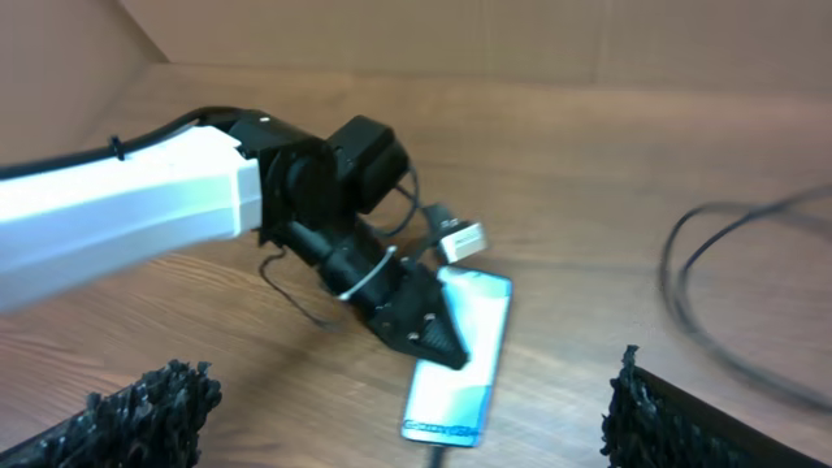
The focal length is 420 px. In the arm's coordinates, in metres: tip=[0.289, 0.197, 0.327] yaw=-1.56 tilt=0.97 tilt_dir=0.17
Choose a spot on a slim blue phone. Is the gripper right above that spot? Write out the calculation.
Slim blue phone: pixel (449, 398)
Where the gripper would land: (499, 451)
Gap right in the picture ≈ -0.040 m
Gap up in the picture ≈ 0.041 m
Picture right, in the arm's axes = (cos(yaw), sin(yaw)) = (cos(-1.56), sin(-1.56)) = (0.011, -1.000)
Picture up, in the arm's axes = (-sin(yaw), cos(yaw)) = (1.000, 0.011)
Move = gap right * picture right + gap up * picture up = -0.040 * (0.011, -1.000) + 0.041 * (1.000, 0.011) = (0.041, 0.040) m
New position = tip + move = (0.289, 0.197) + (0.041, 0.040) = (0.330, 0.237) m
Length of the move = sqrt(0.041^2 + 0.040^2) = 0.057 m
Lined up (within 0.02 m)? 0.057 >= 0.02, so no
